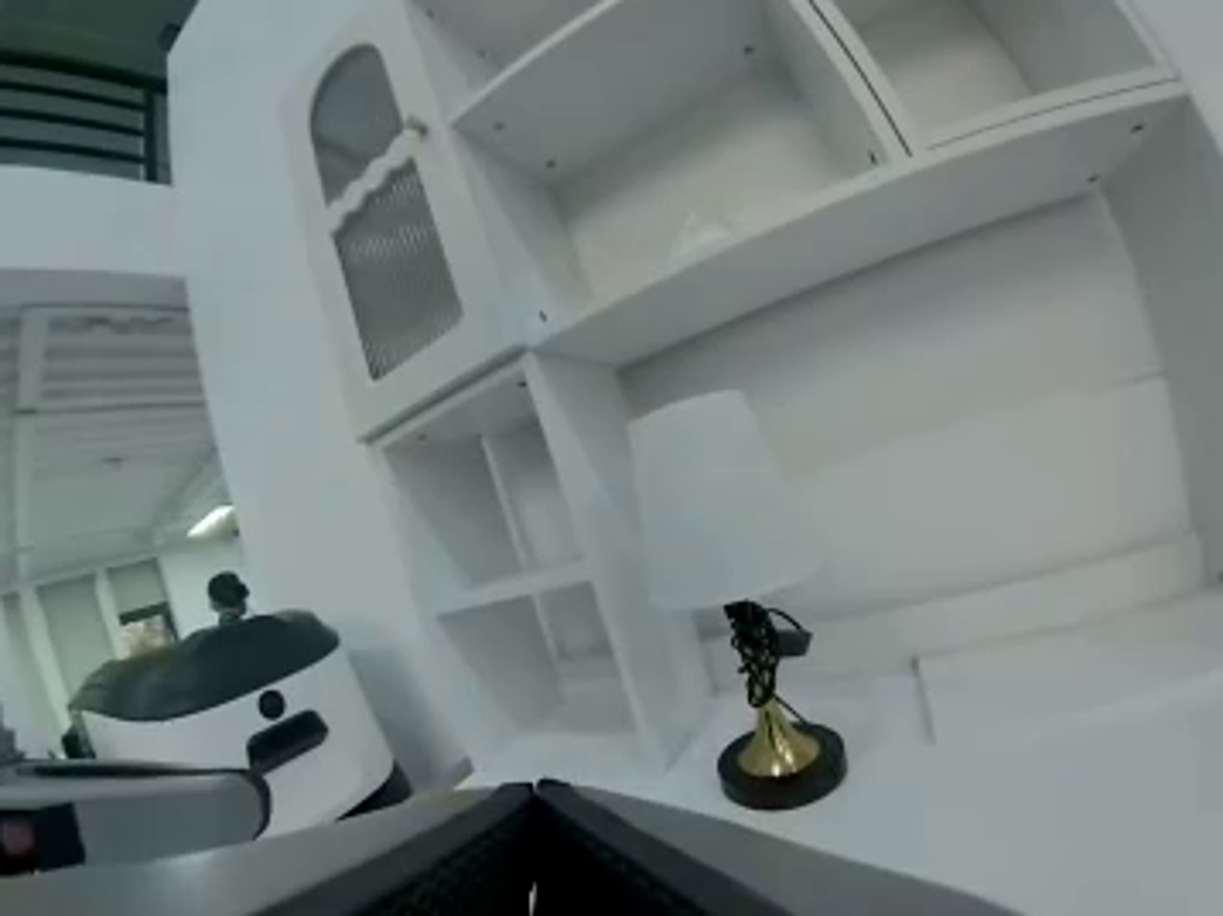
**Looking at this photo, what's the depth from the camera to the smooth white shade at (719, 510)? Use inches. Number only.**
16.2

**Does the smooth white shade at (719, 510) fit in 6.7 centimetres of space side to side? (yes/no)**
no

